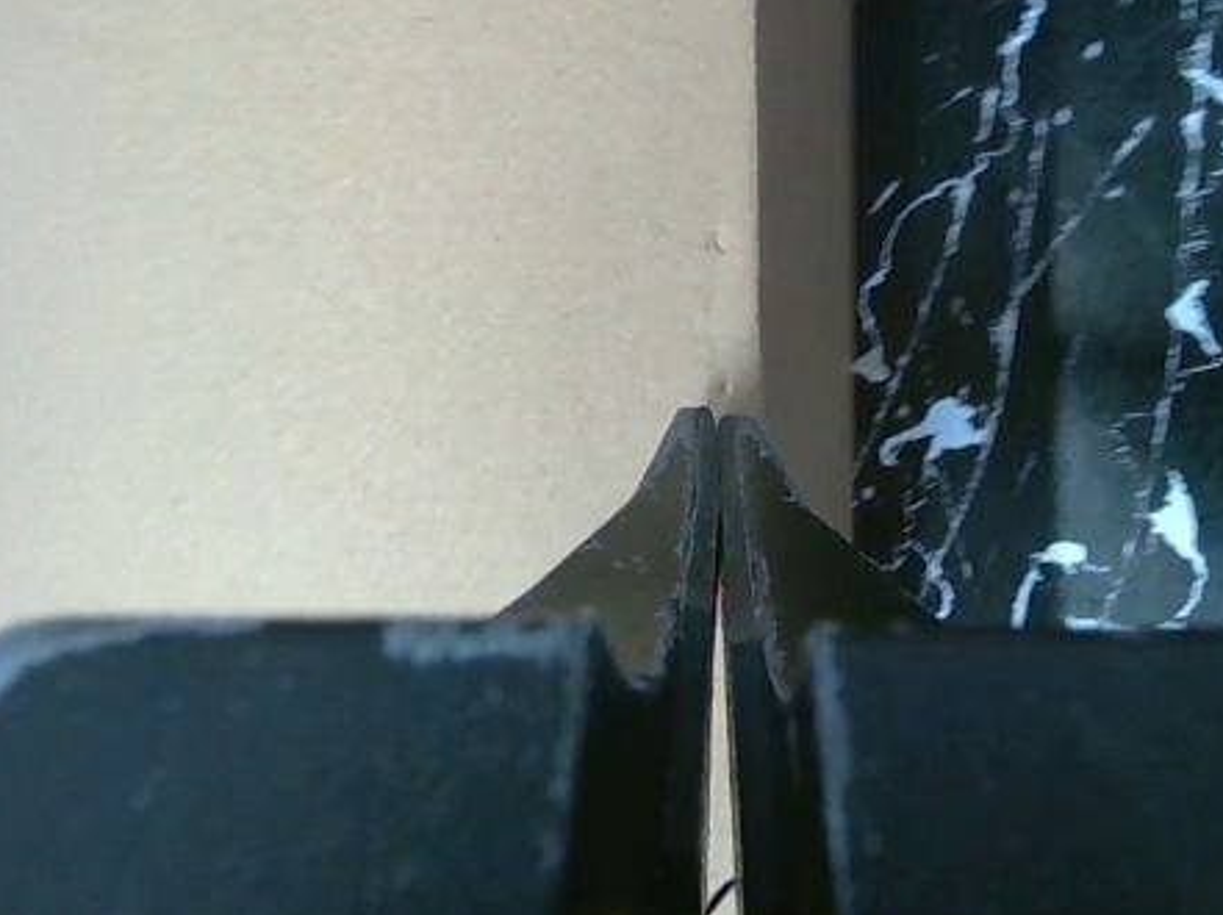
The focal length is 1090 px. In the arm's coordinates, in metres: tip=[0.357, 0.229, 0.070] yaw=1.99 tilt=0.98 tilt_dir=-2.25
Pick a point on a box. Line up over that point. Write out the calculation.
Box: at (348, 6)
Where the gripper would land: (915, 389)
Offset right in the picture ≈ -0.081 m
Offset up in the picture ≈ 0.071 m
Picture right, in the arm's axes = (cos(yaw), sin(yaw)) = (cos(1.99), sin(1.99)) = (-0.407, 0.913)
Picture up, in the arm's axes = (-sin(yaw), cos(yaw)) = (-0.913, -0.407)
Move = offset right × picture right + offset up × picture up = -0.081 × (-0.407, 0.913) + 0.071 × (-0.913, -0.407) = (-0.032, -0.103) m
Target = tip + move = (0.357, 0.229) + (-0.032, -0.103) = (0.325, 0.126) m
Length of the move = √((-0.032)² + (-0.103)²) = 0.108 m
Lined up to begin with (within 0.02 m)? 0.108 ≥ 0.02, so no
